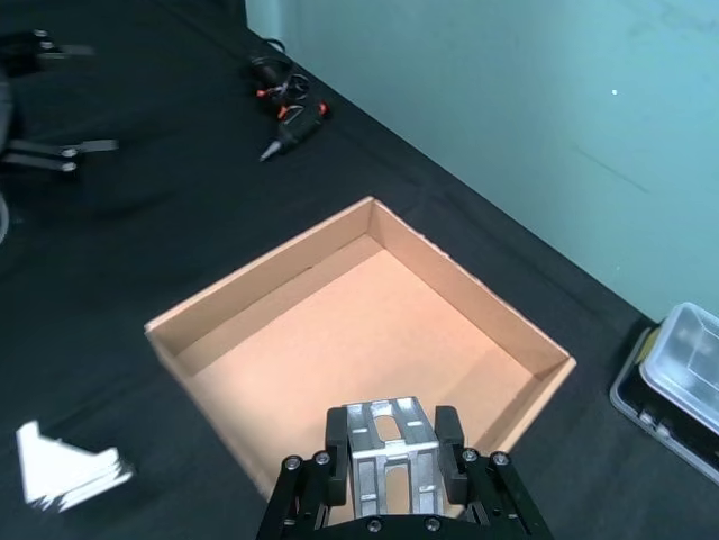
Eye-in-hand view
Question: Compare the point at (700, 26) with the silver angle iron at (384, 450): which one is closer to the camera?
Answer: The silver angle iron at (384, 450).

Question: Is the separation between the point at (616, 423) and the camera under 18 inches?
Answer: Yep.

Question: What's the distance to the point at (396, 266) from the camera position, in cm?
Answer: 38.1 centimetres.

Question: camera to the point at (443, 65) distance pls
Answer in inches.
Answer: 29.0 inches.

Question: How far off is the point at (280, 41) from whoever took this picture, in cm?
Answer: 102.5 centimetres.

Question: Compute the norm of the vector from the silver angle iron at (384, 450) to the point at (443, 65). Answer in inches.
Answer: 28.8 inches.

